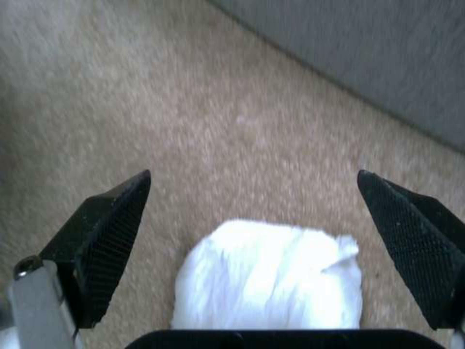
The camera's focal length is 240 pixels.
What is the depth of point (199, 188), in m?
0.21
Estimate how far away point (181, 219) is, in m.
0.20
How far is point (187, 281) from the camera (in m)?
0.18
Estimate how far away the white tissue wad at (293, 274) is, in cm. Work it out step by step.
Physical span ≈ 14.7 cm
Endpoints: (178, 274), (361, 274)
Span in pixels = 361 - 178 = 183 px
Depth = focal length · physical span / span in pixels = 240 · 14.7 / 183 = 19.3 cm
